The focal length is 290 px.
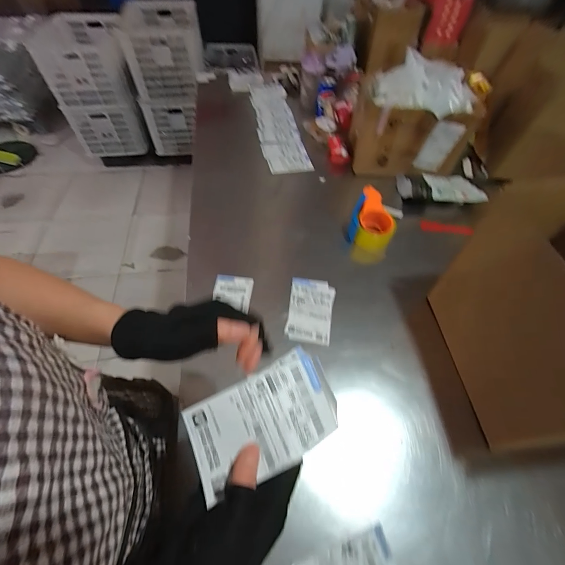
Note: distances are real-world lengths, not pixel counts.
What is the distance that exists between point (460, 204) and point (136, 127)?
6.063 feet

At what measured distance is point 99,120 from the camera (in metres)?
1.693

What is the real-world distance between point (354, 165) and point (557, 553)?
845mm

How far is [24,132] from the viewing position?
2.000 meters

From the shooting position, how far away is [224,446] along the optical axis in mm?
249

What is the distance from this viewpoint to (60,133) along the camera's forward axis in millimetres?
2033

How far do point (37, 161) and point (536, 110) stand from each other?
259.6cm

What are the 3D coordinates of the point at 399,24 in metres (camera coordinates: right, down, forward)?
(0.342, -0.756, 0.841)

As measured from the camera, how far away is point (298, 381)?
275mm

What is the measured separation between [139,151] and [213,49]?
105.6 cm

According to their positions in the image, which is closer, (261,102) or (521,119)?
(521,119)

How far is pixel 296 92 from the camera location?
3.709 ft

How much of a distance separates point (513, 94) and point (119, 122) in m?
1.903

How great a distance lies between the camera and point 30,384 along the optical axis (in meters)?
0.177

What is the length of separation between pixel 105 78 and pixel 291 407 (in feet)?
6.678

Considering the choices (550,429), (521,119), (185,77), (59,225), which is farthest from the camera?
(59,225)

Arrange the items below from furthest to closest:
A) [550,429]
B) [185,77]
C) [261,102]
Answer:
[185,77] > [261,102] > [550,429]

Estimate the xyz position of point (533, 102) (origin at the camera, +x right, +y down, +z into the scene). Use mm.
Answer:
(636, -456, 729)

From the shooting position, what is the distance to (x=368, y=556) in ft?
1.221

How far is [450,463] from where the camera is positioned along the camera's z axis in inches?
17.56

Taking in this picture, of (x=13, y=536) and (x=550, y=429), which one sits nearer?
(x=13, y=536)

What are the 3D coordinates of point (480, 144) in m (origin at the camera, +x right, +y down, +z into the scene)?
(0.593, -0.412, 0.858)

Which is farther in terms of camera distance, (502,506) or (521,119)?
(521,119)
